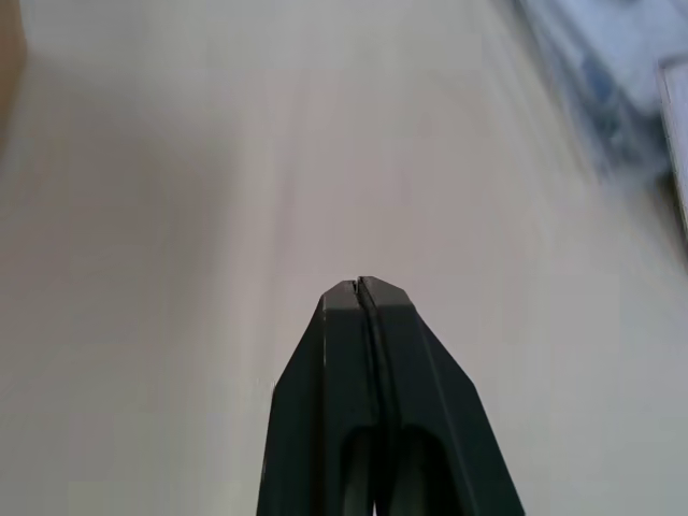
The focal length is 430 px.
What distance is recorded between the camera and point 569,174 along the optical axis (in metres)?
0.250

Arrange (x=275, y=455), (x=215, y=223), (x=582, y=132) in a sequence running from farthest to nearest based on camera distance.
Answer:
(x=582, y=132) > (x=215, y=223) > (x=275, y=455)

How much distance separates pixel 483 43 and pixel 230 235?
0.717 feet

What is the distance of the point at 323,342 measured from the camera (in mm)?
68

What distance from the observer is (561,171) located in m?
0.249

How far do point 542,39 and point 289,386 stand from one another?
31.9 centimetres

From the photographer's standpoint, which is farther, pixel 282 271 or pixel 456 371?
pixel 282 271

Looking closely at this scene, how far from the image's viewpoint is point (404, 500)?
0.199 ft

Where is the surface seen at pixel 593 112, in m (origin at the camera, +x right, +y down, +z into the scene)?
(0.166, -0.094, 0.273)

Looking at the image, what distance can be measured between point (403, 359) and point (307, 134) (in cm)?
14.7

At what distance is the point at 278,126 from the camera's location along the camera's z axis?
0.187 m

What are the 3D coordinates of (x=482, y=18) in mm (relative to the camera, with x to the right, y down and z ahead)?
(96, -161, 284)

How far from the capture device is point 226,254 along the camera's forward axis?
0.156 metres

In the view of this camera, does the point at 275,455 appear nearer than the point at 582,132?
Yes

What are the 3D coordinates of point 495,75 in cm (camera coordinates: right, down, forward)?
(9.7, -11.3, 26.3)

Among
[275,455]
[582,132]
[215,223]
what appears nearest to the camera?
[275,455]

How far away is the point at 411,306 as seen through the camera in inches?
2.90

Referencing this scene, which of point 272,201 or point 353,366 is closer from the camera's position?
point 353,366

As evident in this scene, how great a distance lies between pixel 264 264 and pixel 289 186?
3.7 cm

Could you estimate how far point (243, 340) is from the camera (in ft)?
0.480

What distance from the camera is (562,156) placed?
255mm

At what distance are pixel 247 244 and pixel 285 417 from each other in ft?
0.355

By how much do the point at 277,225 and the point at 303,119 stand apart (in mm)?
56
